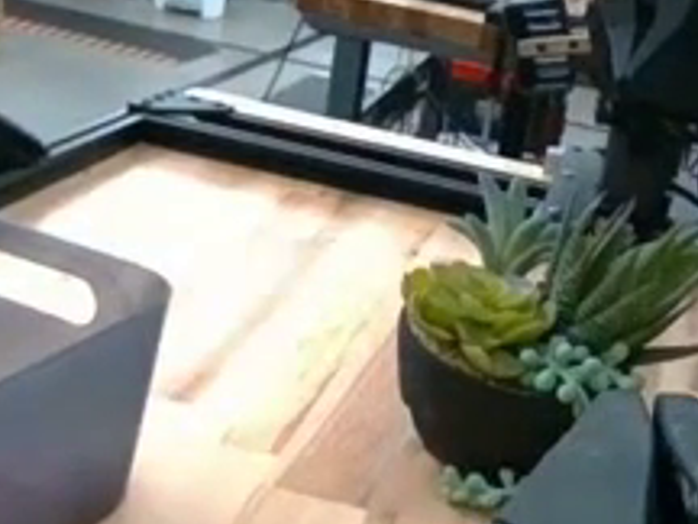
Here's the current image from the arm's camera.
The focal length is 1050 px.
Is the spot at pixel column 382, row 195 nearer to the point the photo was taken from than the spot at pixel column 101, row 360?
No
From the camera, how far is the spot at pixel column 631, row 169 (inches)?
27.0 inches
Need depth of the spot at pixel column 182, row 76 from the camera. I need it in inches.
175.5 inches
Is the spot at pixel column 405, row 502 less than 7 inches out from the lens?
No
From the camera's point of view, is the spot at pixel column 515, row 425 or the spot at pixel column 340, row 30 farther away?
The spot at pixel column 340, row 30
